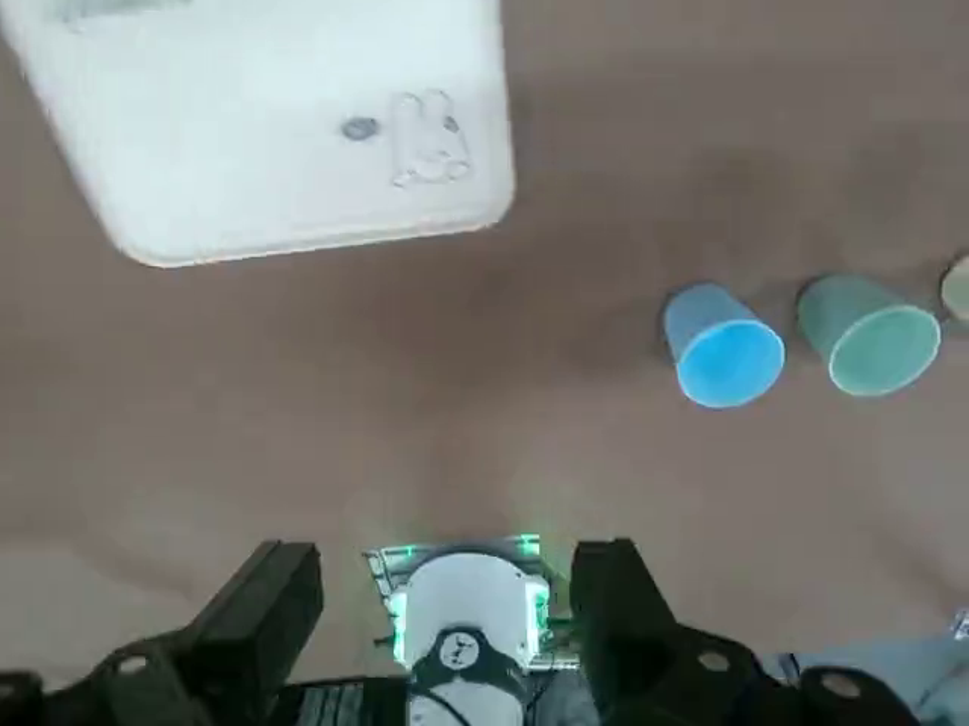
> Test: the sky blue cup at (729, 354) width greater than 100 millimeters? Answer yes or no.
No.
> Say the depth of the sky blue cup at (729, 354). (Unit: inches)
Roughly 17.5 inches from the viewpoint.
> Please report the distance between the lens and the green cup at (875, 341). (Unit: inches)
17.2 inches, roughly.
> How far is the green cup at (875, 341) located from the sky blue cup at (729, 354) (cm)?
I get 11.0 centimeters.
